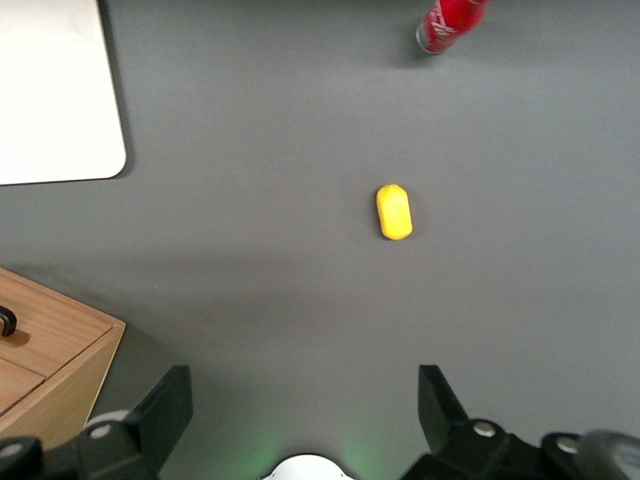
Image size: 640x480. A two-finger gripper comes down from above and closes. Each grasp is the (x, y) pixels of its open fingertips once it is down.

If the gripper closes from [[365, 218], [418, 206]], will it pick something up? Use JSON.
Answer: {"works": true}

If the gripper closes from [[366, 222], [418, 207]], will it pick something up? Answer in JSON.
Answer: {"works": true}

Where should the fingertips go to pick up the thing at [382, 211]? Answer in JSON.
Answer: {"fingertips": [[371, 214], [413, 206]]}

